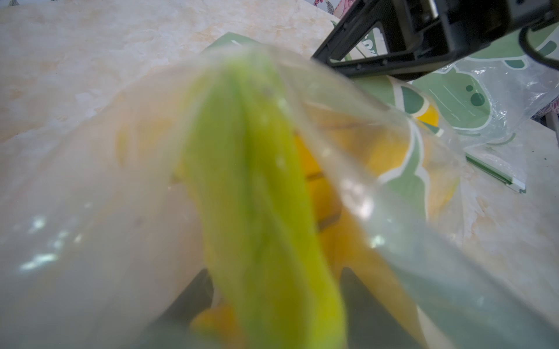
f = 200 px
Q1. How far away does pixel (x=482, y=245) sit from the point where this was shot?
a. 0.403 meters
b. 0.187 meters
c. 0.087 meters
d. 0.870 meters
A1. b

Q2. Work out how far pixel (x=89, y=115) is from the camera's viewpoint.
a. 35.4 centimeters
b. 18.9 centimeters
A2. b

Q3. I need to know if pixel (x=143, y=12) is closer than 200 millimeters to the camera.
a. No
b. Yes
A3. a

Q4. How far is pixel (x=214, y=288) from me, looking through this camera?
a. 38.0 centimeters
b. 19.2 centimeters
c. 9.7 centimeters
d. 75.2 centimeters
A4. c

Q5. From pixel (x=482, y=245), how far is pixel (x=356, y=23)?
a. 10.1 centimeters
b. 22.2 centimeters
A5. b

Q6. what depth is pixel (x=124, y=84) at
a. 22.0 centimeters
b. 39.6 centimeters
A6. a

